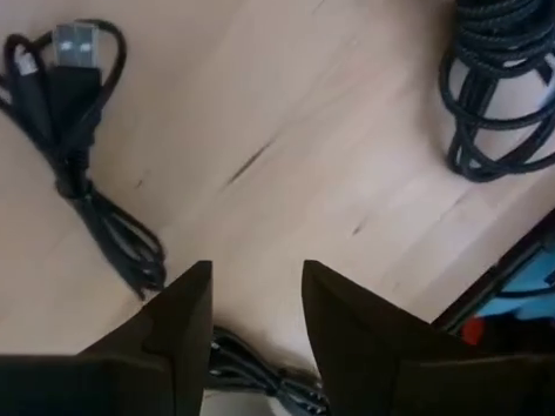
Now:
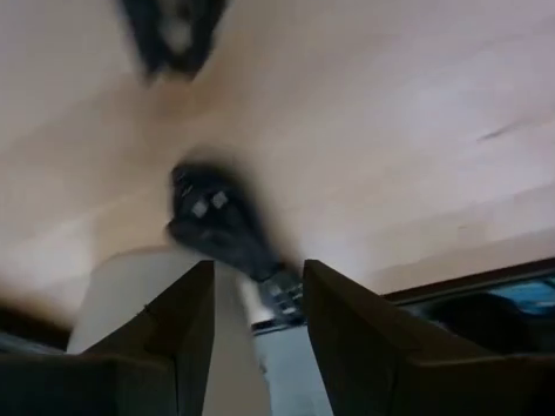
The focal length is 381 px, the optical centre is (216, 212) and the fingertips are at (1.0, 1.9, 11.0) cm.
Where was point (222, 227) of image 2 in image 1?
[223, 363]
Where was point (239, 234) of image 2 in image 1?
[238, 363]
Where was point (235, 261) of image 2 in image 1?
[248, 382]
